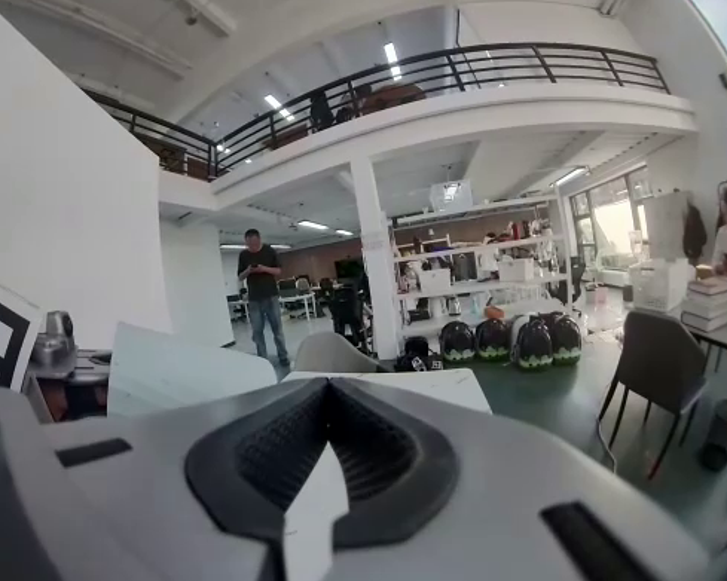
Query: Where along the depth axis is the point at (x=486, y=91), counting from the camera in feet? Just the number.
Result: 5.7
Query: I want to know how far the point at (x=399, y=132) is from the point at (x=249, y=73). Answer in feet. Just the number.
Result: 10.9
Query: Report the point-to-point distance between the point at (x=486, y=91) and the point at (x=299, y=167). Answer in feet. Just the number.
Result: 7.7
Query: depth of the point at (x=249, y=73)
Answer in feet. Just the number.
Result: 8.7
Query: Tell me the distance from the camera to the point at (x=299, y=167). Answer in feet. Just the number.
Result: 8.1
